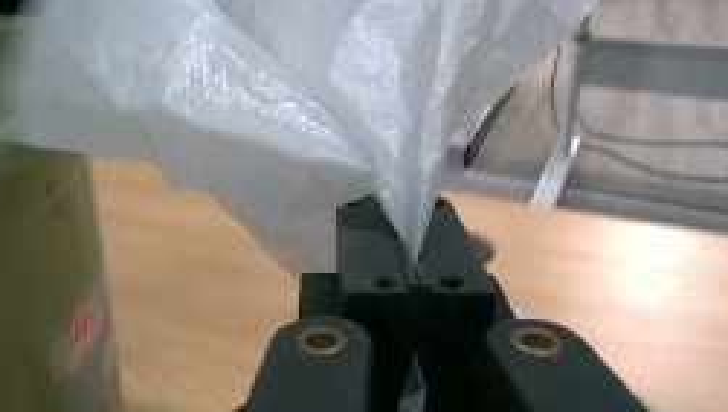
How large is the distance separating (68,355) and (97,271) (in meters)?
0.031

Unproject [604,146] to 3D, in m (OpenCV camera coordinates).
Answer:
(0.760, -0.189, 2.031)

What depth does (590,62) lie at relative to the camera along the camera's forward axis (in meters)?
1.766

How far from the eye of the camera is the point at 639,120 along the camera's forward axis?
220.4cm

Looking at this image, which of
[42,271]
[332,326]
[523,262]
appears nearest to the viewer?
[332,326]

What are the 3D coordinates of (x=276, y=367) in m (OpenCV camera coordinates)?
(-0.009, 0.017, 0.066)

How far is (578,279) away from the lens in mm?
428

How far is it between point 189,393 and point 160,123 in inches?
10.39

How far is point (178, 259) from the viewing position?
1.489ft

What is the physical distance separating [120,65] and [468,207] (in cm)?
41.9

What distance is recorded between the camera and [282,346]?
0.070m

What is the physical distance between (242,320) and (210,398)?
0.065m

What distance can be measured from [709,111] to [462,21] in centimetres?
245.9

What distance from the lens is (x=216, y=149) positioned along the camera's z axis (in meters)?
0.110

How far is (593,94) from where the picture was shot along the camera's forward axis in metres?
2.408

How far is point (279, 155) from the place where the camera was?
10.4 centimetres

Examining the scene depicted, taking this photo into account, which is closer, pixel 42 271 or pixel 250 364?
pixel 42 271

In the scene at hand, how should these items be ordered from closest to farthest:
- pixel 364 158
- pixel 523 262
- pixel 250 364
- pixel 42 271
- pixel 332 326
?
pixel 332 326
pixel 364 158
pixel 42 271
pixel 250 364
pixel 523 262

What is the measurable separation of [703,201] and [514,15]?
1816 mm

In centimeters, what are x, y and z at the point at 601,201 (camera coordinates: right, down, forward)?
(64.2, -1.2, 173.8)

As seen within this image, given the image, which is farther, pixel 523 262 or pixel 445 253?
pixel 523 262

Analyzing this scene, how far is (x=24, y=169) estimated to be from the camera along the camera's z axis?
16.9 centimetres

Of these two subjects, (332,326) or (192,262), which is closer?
(332,326)
